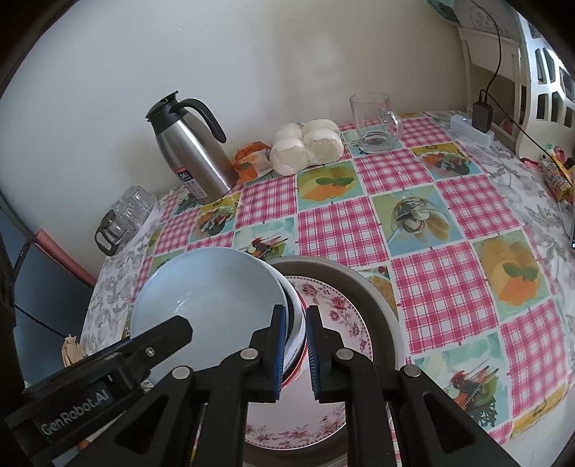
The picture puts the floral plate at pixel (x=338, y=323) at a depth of 0.210 m.
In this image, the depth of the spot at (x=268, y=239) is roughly 0.361 m.
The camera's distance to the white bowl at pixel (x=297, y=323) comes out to 0.128 m.
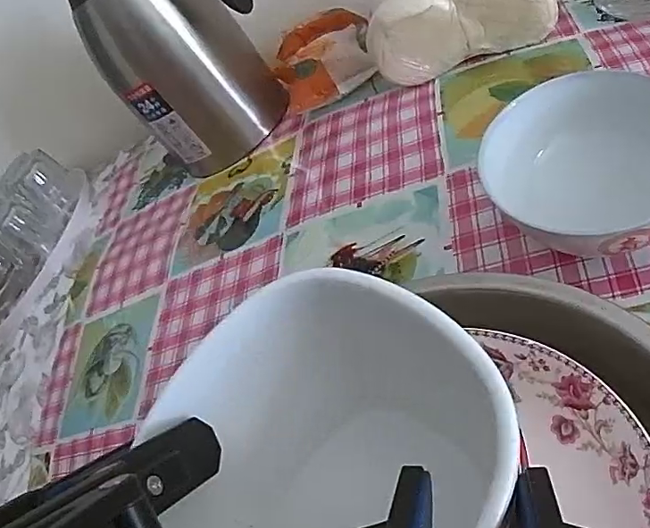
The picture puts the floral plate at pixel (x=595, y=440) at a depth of 0.165 m.
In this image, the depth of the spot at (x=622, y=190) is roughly 0.235 m.
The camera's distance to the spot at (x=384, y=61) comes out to 0.408 m.
